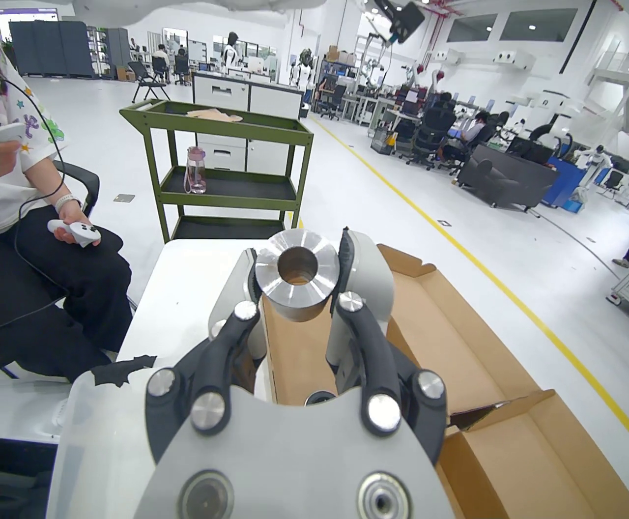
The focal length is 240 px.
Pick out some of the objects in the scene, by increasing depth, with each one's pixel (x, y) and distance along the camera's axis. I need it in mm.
- cardboard box: [513, 448]; 271 mm
- black office chair: [90, 180]; 687 mm
- pink water bottle: [194, 182]; 1110 mm
- green cart: [283, 194]; 1230 mm
- white drawer cabinet: [218, 93]; 1500 mm
- white drawer cabinet: [217, 156]; 1734 mm
- white drawer cabinet: [266, 157]; 1835 mm
- black office chair: [436, 122]; 3032 mm
- black office chair: [460, 157]; 3226 mm
- black folding chair: [144, 79]; 4164 mm
- black office chair: [160, 67]; 4367 mm
- black office chair: [182, 69]; 4848 mm
- cardboard box: [333, 54]; 5132 mm
- humanoid robot: [301, 72]; 5202 mm
- black office chair: [331, 107]; 5366 mm

